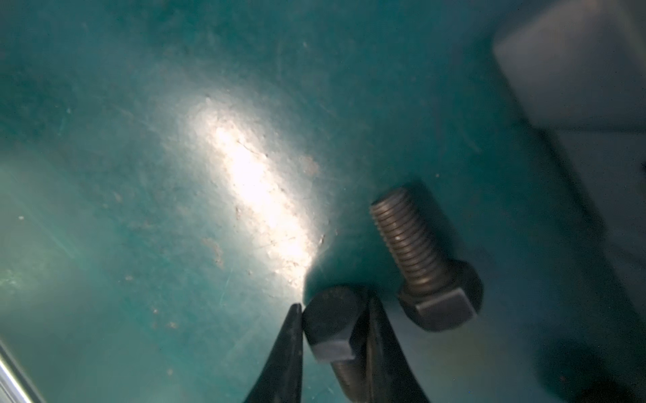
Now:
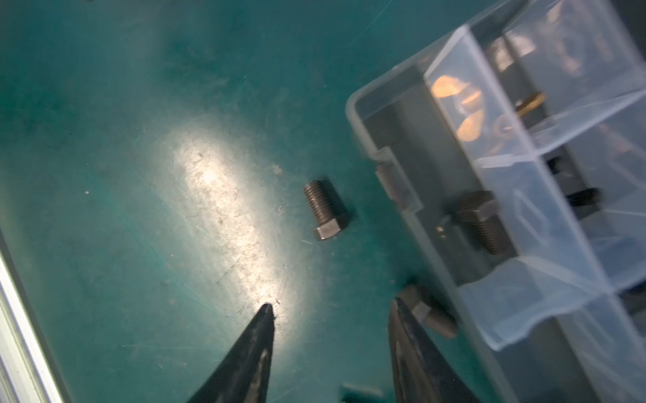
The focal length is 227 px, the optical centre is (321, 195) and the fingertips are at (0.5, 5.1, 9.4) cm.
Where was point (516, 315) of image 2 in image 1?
out of view
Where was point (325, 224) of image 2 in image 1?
[436, 296]
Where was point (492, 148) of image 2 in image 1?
out of view
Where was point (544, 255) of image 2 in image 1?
out of view
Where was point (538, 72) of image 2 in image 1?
out of view
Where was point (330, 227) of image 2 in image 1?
[450, 306]
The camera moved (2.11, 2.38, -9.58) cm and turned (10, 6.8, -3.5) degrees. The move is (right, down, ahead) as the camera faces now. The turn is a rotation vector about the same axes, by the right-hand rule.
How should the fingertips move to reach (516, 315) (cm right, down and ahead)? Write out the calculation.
Match in image 1: out of view, so can't triangulate
Depth by eye: about 12.8 cm
Right of the camera: about 11.1 cm
Down from the camera: about 6.4 cm
From the fingertips = (right, down, depth) - fingertips = (11.1, 6.4, 12.8) - (0.5, 5.1, 9.4) = (10.6, 1.3, 3.4) cm
If I closed now, would that point be between the fingertips? no
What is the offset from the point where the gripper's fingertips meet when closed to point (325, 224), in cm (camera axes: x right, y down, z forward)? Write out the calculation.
Match in image 1: (436, 296)
Lens distortion: small
Without the rotation = (436, 296) rotated by (-10, -6.8, 3.5) degrees = (406, 348)
Parallax in y = 348 - 224 = 124 px
Pixels from centre = 348 - 195 = 153 px
Depth = (focal length * move down - pixels from centre * move ahead) / parallax = (227 * 2.38 - 153 * (-9.58)) / 124 = (540.26 - (-1465.74)) / 124 = 2006 / 124 = 16.2 cm
Right of the camera: about 0.3 cm
Down from the camera: about 1.9 cm
From the fingertips = (right, down, depth) - fingertips = (0.3, 1.9, 16.2) - (0.5, 5.1, 9.4) = (-0.2, -3.2, 6.8) cm
If I closed now, would that point be between the fingertips? no
